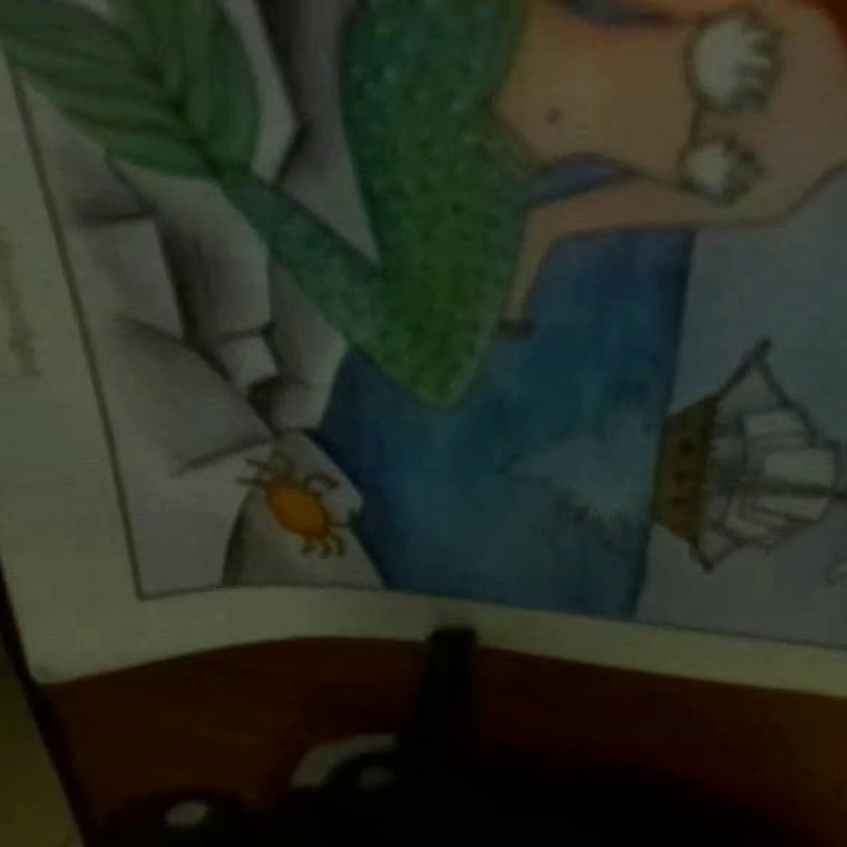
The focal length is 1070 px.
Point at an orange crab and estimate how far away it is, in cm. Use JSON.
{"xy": [296, 492], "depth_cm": 15.0}
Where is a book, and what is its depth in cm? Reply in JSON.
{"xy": [838, 347], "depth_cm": 12.8}
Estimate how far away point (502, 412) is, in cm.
13.9
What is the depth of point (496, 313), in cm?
12.9
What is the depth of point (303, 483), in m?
0.149
